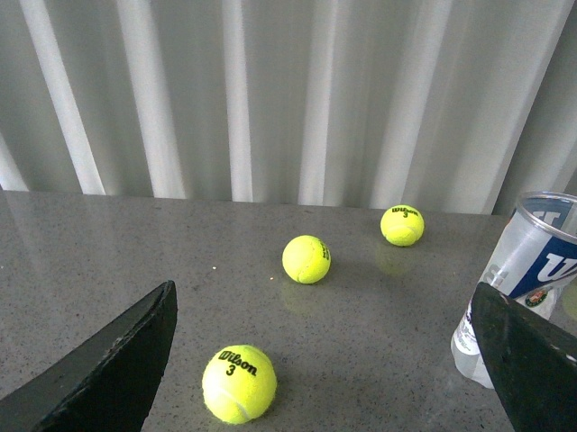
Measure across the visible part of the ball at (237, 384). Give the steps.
Physical size ≈ 6.5 cm
Edges: (203, 389), (276, 379)
Size in the image = √((276 − 203)² + (389 − 379)²) = 74 px
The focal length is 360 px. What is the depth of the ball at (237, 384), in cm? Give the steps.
Distance = focal length × physical size / size in the image = 360 × 6.5 / 74 = 31.6 cm
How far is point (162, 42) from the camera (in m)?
0.55
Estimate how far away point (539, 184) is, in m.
0.68
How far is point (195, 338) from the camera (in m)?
0.42
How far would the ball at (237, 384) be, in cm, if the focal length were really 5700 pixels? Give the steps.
Distance = focal length × physical size / size in the image = 5700 × 6.5 / 74 = 500.7 cm
